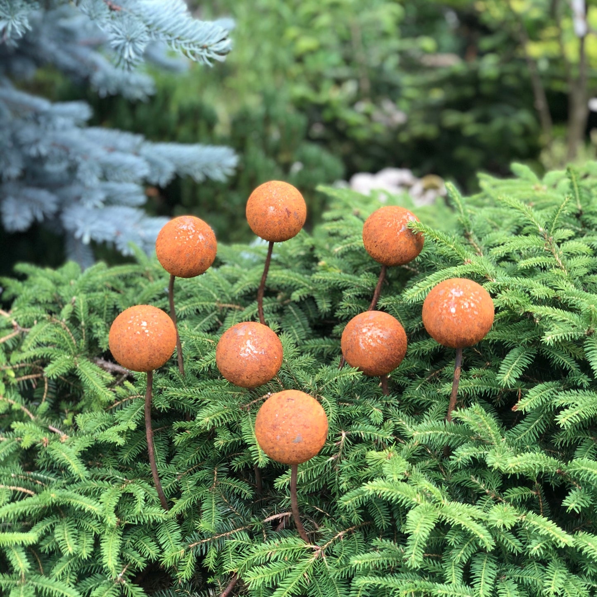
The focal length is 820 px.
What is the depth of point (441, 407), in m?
0.777
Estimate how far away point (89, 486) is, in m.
0.767
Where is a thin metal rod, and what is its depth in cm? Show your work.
Pixel: (151, 441)
Endpoints: (147, 371), (164, 508)
Apparent size = √((164 − 147)² + (508 − 371)²) = 138 px
Real size ≈ 12.8 cm
Distance = focal length × real size / apparent size = 820 × 12.8 / 138 = 76.1 cm
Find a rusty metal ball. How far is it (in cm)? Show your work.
Pixel: (291, 426)
Endpoints: (288, 390), (293, 464)
Apparent size = √((293 − 288)² + (464 − 390)²) = 74 px
Real size ≈ 5.9 cm
Distance = focal length × real size / apparent size = 820 × 5.9 / 74 = 65.4 cm
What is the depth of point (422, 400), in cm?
79.8
